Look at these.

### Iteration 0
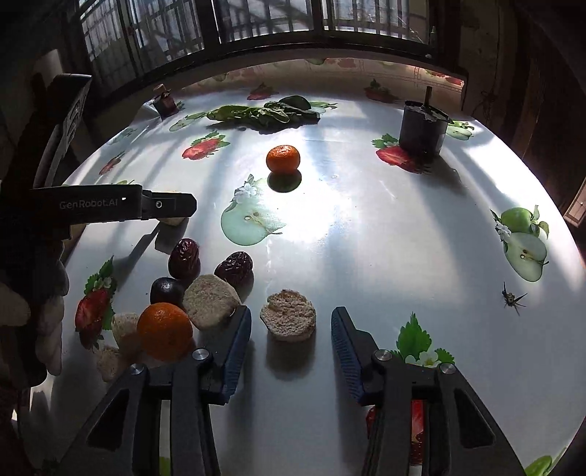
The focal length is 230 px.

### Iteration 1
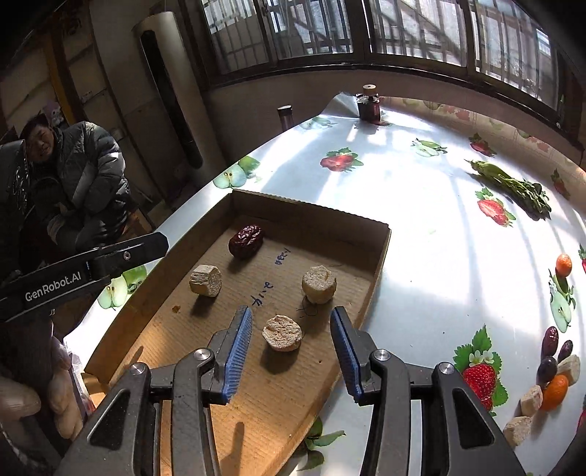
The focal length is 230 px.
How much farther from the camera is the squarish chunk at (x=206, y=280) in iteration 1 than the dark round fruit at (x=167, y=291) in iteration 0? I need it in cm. 6.8 cm.
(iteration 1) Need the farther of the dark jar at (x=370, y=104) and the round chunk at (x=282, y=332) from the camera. The dark jar.
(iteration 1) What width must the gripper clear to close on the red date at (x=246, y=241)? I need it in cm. 4.2 cm.
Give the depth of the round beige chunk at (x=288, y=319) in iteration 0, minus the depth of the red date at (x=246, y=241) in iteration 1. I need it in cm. -11.9 cm.
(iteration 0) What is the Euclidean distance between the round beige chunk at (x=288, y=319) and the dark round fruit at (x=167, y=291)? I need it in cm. 8.1 cm.
